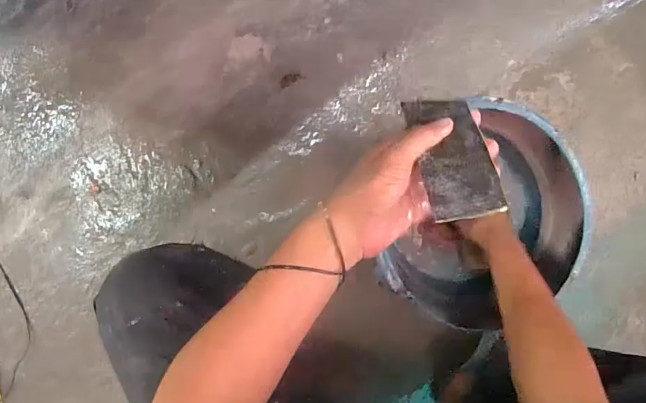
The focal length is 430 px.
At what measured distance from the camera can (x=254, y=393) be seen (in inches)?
12.37

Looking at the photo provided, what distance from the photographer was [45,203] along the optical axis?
0.70 metres

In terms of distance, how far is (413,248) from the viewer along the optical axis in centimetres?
59.0

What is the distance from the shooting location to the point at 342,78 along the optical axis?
651 mm

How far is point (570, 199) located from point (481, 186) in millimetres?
188

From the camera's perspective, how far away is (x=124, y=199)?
2.244 ft

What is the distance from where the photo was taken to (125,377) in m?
0.35

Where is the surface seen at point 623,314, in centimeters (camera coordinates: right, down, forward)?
(63.4, 22.5, 71.5)

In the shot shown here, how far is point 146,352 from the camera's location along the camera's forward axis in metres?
0.34

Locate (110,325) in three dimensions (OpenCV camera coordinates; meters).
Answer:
(-0.202, 0.110, 0.355)

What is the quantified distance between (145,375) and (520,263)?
40.9cm

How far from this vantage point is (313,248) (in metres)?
0.35

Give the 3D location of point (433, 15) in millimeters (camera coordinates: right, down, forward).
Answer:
(173, -307, 633)

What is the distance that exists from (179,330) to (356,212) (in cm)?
18.4

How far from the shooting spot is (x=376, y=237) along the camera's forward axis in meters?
0.36
